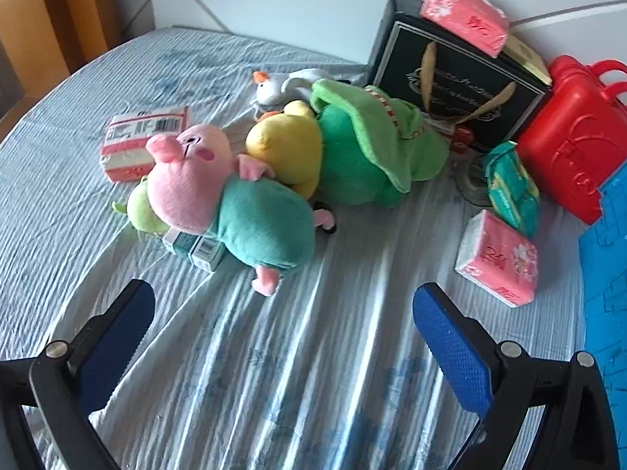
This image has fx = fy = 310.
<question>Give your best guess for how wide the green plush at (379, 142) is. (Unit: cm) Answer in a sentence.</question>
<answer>The green plush at (379, 142) is approximately 13.4 centimetres in width.</answer>
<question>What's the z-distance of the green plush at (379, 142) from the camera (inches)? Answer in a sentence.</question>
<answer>The green plush at (379, 142) has a depth from the camera of 12.3 inches.</answer>
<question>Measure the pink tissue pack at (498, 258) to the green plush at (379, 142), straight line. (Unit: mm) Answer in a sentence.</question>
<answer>The distance separating the pink tissue pack at (498, 258) and the green plush at (379, 142) is roughly 216 millimetres.</answer>
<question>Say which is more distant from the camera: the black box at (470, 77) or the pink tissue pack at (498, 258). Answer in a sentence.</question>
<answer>Comparing the pink tissue pack at (498, 258) and the black box at (470, 77), the more distant object is the black box.</answer>
